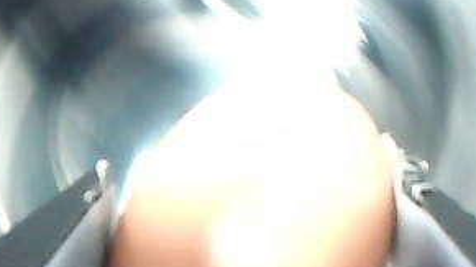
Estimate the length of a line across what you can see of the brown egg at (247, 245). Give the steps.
Real size ≈ 4.5 cm
Edges: (112, 249), (389, 242)
Size in the image = √((389 − 112)² + (249 − 242)²) = 277 px
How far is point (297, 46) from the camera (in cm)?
34.8
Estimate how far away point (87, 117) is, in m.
0.34
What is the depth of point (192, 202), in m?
0.11
